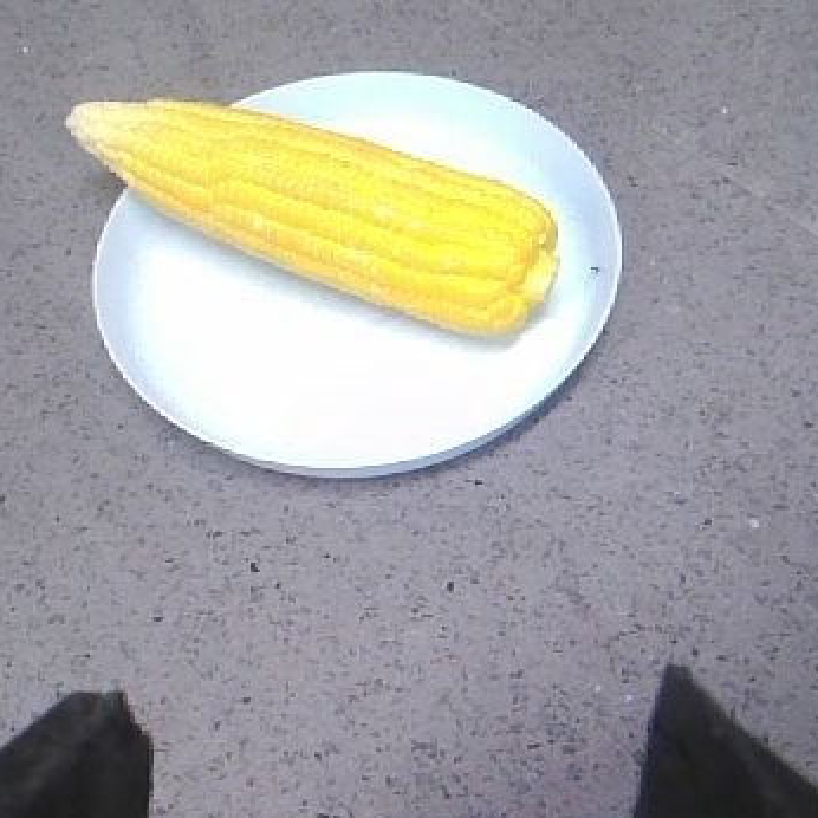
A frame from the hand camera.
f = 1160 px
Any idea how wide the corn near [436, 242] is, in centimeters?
I'd estimate 4.7 centimeters.
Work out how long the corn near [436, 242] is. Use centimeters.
Around 18.3 centimeters long.
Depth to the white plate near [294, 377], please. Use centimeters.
I'd say 39.5 centimeters.
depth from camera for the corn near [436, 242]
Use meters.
0.368 meters from the camera.
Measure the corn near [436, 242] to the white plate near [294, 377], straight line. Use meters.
Just about 0.067 meters.
